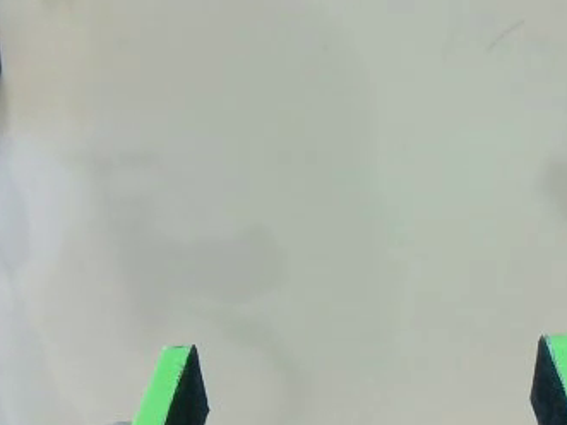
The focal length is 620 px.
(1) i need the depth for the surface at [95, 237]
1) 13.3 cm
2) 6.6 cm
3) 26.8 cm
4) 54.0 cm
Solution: 4)
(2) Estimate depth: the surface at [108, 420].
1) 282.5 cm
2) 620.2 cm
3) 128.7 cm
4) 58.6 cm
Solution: 4)
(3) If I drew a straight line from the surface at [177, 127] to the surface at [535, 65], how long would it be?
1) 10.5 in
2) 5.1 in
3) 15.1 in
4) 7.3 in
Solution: 1)
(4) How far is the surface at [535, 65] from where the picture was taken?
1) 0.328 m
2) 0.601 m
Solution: 1)
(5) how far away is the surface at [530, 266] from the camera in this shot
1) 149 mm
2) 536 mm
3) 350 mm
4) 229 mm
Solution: 3)
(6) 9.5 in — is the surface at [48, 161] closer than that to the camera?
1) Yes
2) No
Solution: 2)
